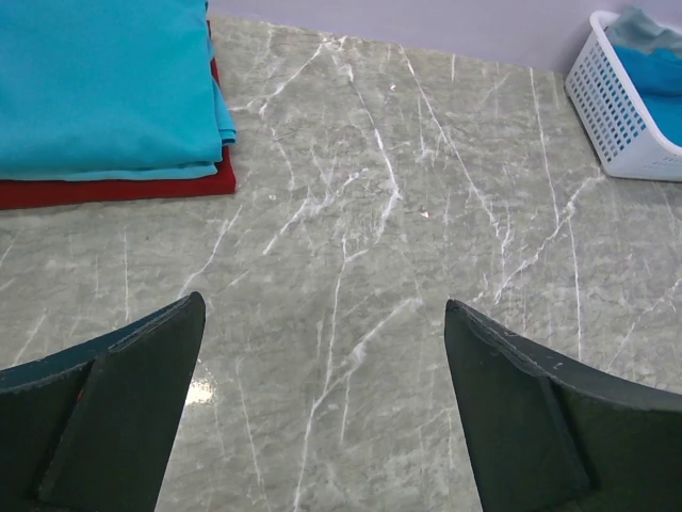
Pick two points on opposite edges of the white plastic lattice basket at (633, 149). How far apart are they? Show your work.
Actual span ≈ 22.5 cm
Edge pixels: (586, 42), (652, 178)
Span in the image = √((652 − 586)² + (178 − 42)²) = 151 px
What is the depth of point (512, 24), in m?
0.614
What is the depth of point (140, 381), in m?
0.102
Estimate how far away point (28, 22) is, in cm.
35.2
